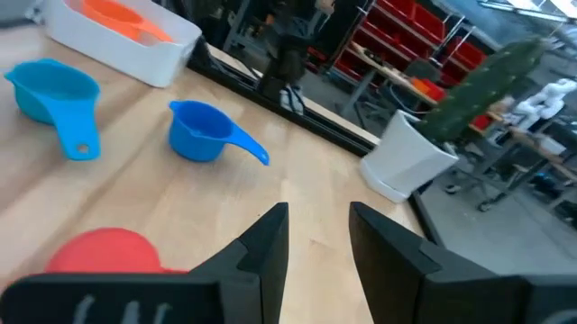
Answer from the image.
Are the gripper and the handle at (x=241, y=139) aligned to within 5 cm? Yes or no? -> no
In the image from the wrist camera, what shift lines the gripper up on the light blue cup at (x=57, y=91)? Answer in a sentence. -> To aim the arm at the light blue cup at (x=57, y=91), jog it 27.2 cm to the left and 1.8 cm up.
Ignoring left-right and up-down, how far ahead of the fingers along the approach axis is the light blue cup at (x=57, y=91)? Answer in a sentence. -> Projected onto the approach axis, the distance from the fingertips to the light blue cup at (x=57, y=91) comes to 23.4 cm.
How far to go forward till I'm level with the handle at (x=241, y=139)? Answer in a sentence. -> Ignoring sideways offset, the handle at (x=241, y=139) is ahead of the fingertips along the approach axis by 26.8 cm.
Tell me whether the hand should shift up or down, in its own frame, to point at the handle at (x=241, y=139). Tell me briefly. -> You'd move down.
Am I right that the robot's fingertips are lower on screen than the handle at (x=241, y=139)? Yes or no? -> Yes.
